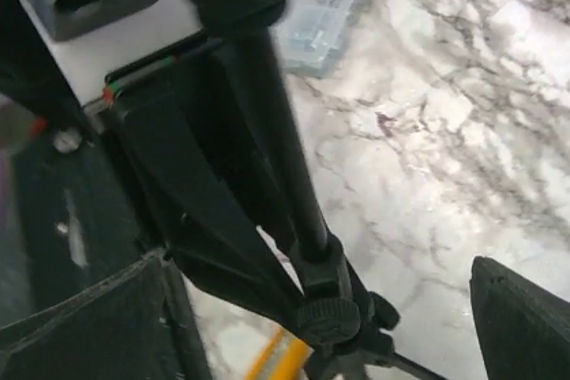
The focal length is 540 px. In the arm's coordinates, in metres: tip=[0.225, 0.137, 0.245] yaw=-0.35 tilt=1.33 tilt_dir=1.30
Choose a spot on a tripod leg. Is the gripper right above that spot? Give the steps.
Tripod leg: pixel (408, 367)
Spot straight below the gripper: (354, 303)
Offset right in the image ≈ -0.002 m
Offset up in the image ≈ -0.009 m
Image right, in the arm's axes = (cos(yaw), sin(yaw)) = (cos(-0.35), sin(-0.35)) = (0.939, -0.343)
Image up, in the arm's axes = (-sin(yaw), cos(yaw)) = (0.343, 0.939)
Move = offset right × image right + offset up × image up = -0.002 × (0.939, -0.343) + (-0.009) × (0.343, 0.939) = (-0.005, -0.008) m
Target = tip + move = (0.225, 0.137) + (-0.005, -0.008) = (0.220, 0.129) m
Distance to move = √((-0.005)² + (-0.008)²) = 0.009 m
Lined up (within 0.02 m)? 0.009 < 0.02, so yes
